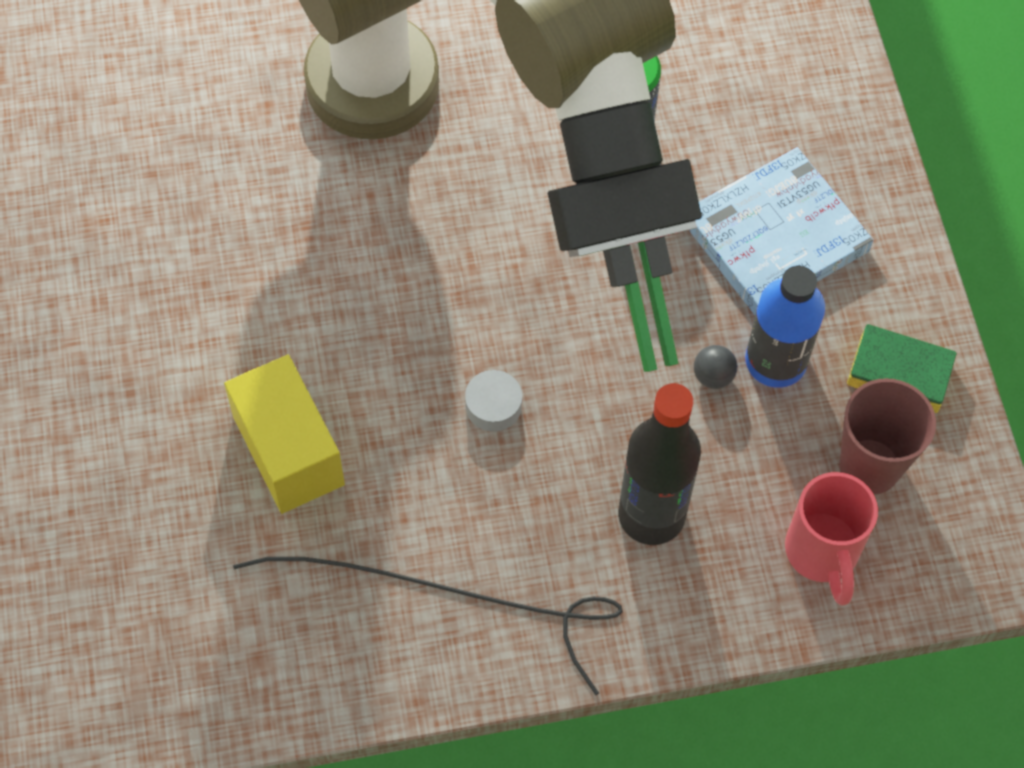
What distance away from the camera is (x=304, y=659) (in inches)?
65.82

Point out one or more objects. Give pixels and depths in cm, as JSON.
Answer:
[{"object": "bottle", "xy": [660, 469], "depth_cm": 158.6}, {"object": "mug", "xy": [834, 519], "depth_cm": 172.9}]

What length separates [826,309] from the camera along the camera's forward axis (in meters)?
1.825

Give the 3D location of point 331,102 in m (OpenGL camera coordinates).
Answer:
(-0.172, 0.268, -1.877)

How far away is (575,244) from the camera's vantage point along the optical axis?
60.98 inches

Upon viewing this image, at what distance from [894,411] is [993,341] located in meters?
0.935

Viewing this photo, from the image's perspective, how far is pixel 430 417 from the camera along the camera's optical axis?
1772mm

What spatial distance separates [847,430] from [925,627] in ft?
0.611

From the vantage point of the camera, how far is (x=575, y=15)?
1.512 meters

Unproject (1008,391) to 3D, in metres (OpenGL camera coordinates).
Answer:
(0.646, -0.010, -2.566)

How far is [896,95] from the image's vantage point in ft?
6.330

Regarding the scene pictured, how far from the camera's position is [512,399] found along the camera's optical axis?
5.762 feet

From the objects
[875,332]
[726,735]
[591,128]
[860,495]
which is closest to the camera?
[591,128]

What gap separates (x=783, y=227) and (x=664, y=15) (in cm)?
35.7

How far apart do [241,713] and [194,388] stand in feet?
1.010

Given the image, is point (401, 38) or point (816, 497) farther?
point (401, 38)

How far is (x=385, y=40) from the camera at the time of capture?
180.6 cm

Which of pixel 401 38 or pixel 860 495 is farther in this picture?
pixel 401 38
